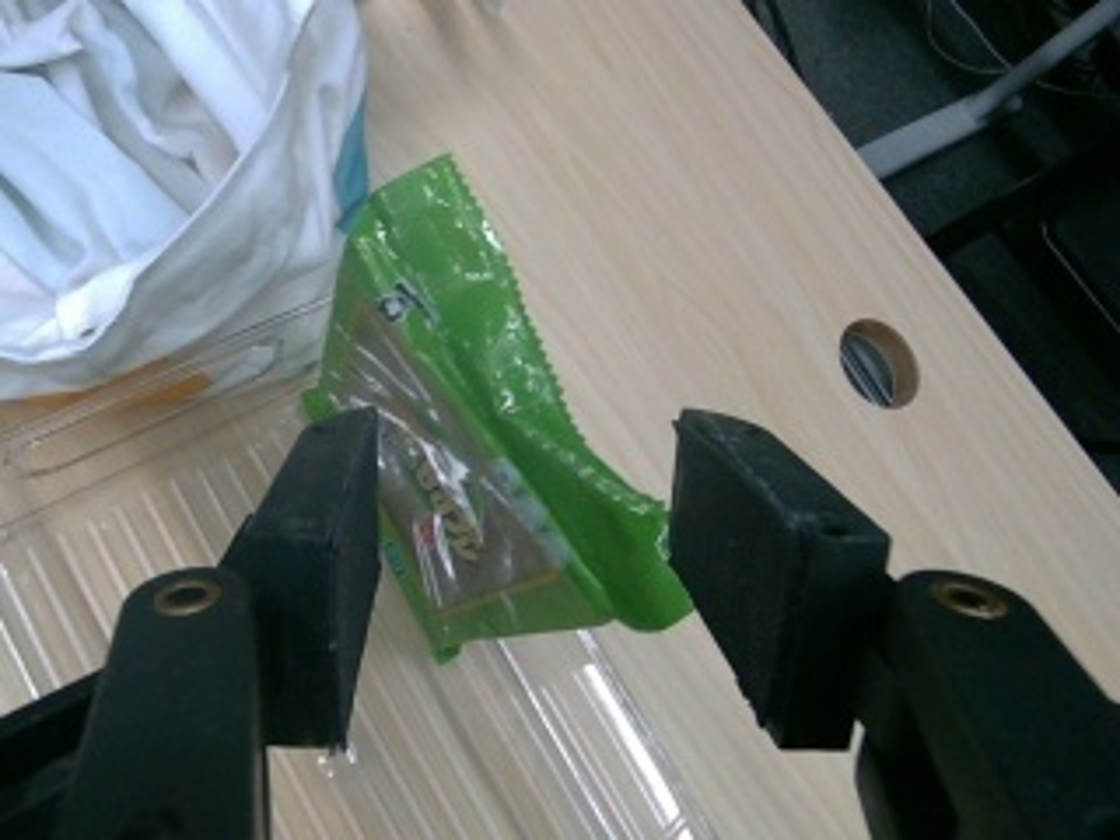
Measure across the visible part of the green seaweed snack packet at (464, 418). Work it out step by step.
Physical span ≈ 10.7 cm
Opposite edges: (360, 219), (572, 625)
Span in pixels = √((572 − 360)² + (625 − 219)²) = 458 px
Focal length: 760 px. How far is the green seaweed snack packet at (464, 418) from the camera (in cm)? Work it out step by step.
Distance from the camera = focal length × physical span ÷ span in pixels = 760 × 10.7 ÷ 458 = 17.8 cm
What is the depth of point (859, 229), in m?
0.414
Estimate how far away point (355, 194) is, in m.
0.282
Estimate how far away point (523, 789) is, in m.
0.281
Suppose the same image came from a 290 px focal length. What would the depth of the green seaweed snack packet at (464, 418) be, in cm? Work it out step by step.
Distance from the camera = focal length × physical span ÷ span in pixels = 290 × 10.7 ÷ 458 = 6.8 cm
